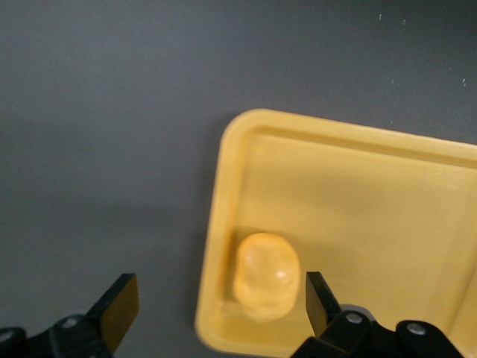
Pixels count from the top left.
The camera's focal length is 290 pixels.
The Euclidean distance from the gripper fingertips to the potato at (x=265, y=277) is 114 millimetres.
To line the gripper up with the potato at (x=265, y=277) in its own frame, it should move 33 millimetres right and 36 millimetres down.
